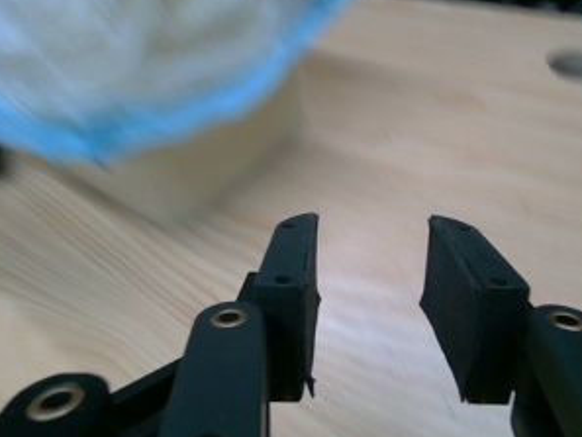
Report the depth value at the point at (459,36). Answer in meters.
0.375m.
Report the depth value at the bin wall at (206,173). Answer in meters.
0.253m.
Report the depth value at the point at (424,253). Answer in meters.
0.217m.
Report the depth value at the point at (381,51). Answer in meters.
0.376m.
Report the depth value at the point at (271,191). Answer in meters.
0.272m.
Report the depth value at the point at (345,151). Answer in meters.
0.286m.
